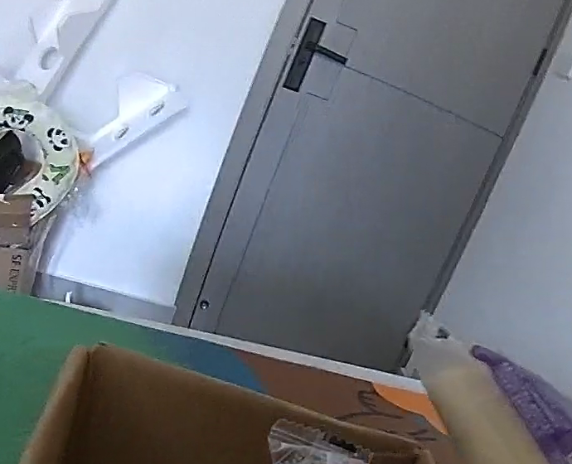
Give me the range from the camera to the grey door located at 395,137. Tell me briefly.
About 1.94 m.
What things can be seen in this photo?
There is a door with a dark handle, a ring with a panda print, white brackets, cardboard boxes, clear plastic packaging and something in purple wrapping.
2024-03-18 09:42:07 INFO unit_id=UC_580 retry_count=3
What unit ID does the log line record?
The log line records the unit ID UC_580.
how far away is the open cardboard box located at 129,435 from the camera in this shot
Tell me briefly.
That's 0.24 m.
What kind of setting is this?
Indoors, in a room with pale walls
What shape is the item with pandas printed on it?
A round ring
